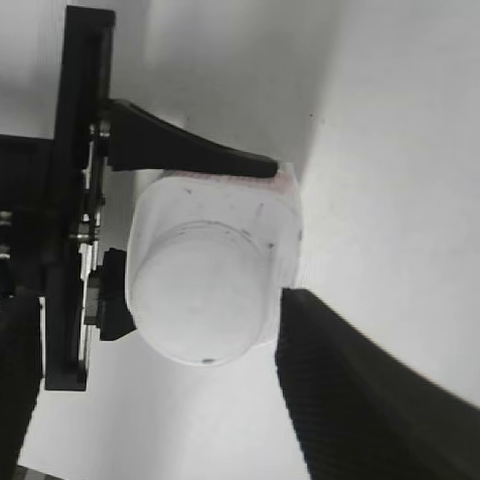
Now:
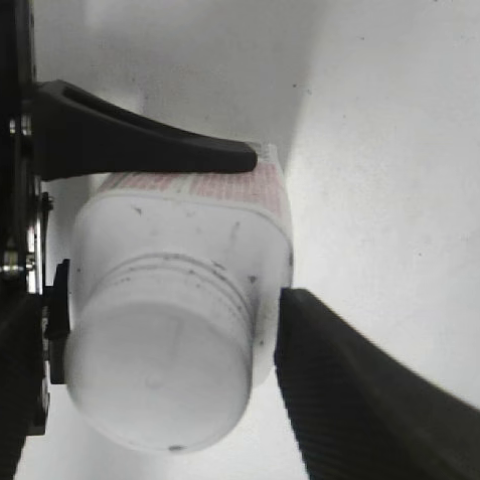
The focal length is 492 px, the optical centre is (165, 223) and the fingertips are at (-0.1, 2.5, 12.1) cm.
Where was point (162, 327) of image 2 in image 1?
[207, 263]
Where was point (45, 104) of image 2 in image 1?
[121, 114]
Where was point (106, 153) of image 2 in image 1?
[163, 154]
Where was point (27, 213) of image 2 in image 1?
[95, 198]
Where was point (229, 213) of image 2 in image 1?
[256, 197]
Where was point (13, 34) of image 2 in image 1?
[99, 60]
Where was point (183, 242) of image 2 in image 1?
[221, 214]
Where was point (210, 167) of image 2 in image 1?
[240, 172]
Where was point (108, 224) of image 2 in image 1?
[165, 200]
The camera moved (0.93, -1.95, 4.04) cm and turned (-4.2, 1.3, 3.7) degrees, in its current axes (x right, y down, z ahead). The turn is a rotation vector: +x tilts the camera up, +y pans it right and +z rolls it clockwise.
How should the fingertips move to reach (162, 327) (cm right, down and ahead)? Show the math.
Same point in image 1: (207, 263)
Lens distortion: small
Without the rotation = (207, 263) rotated by (4.2, -1.3, -3.7) degrees = (197, 224)
Parallax in y = 224 - 327 = -103 px
Pixels from centre = 224 - 223 = 1 px
Depth = (focal length * move down - pixels from centre * move ahead) / parallax = (492 * (-1.95) - 1 * 4.04) / (-103) = (-959.4 - 4.04) / (-103) = -963.44 / (-103) = 9.4 cm
Right of the camera = (x - centre x) * depth / focal length = (162 - 165) * 9.4 / 492 = -0.1 cm
Down from the camera = (y - centre y) * depth / focal length = (327 - 223) * 9.4 / 492 = 2.0 cm
Offset = (right, down, depth) - fingertips = (-0.1, 2.0, 9.4) - (-0.1, 2.5, 12.1) = (0.0, -0.5, -2.7) cm
Between the fingers? maybe
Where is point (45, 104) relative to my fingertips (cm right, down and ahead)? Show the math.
Same point in image 1: (121, 114)
Lens distortion: small
Without the rotation = (121, 114) rotated by (4.2, -1.3, -3.7) degrees = (100, 79)
Parallax in x = 100 - 45 = 55 px
Pixels from centre = 100 - 165 = -65 px
Depth = (focal length * move right - pixels from centre * move ahead) / parallax = (492 * 0.93 - (-65) * 4.04) / 55 = (457.56 - (-262.6)) / 55 = 720.16 / 55 = 13.1 cm
Right of the camera = (x - centre x) * depth / focal length = (45 - 165) * 13.1 / 492 = -3.2 cm
Down from the camera = (y - centre y) * depth / focal length = (104 - 223) * 13.1 / 492 = -3.2 cm
Offset = (right, down, depth) - fingertips = (-3.2, -3.2, 13.1) - (-0.1, 2.5, 12.1) = (-3.1, -5.7, 1.0) cm
Between the fingers? no
